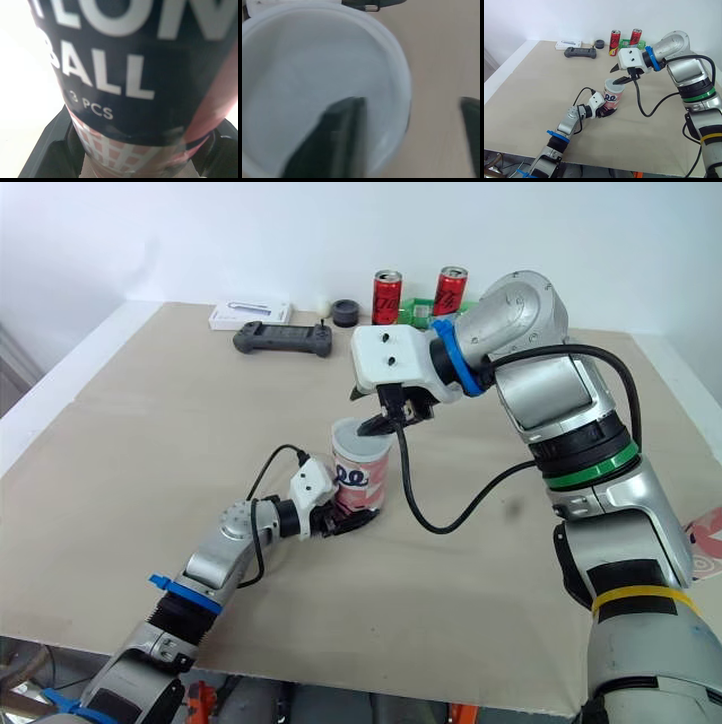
The pale translucent round plastic lid seen at column 291, row 80 appears at a camera distance of 11 cm.
Of the point at column 479, row 11 and the point at column 270, row 124, the one in front from the camera's view is the point at column 270, row 124.
The Euclidean distance from the point at column 270, row 124 to the pale translucent round plastic lid seen at column 291, row 80 measures 2 cm.
